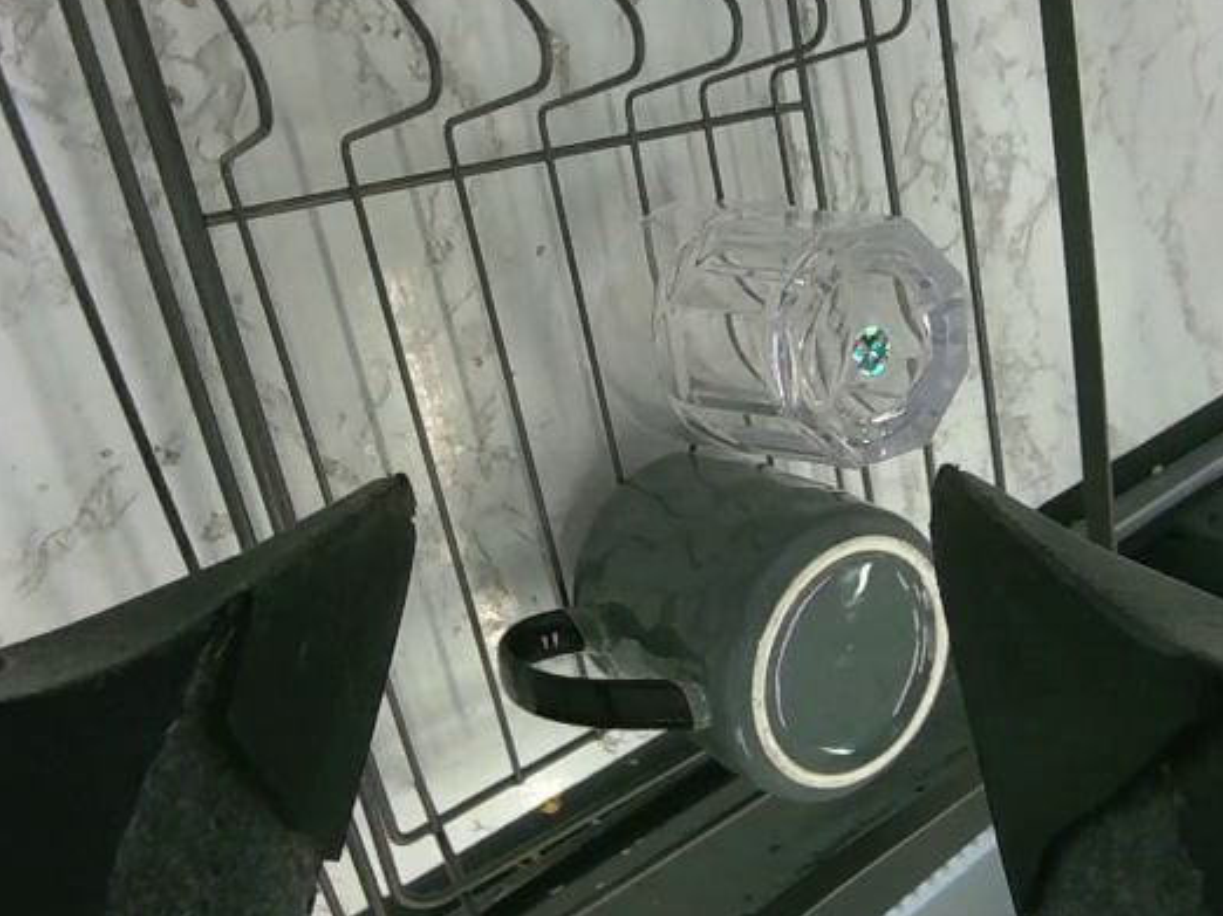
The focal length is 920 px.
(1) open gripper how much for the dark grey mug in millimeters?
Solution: 79 mm
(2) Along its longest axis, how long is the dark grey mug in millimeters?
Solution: 116 mm
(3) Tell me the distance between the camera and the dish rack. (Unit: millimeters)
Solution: 276 mm
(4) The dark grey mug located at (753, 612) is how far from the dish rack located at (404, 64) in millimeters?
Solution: 190 mm
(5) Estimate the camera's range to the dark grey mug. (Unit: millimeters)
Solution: 233 mm
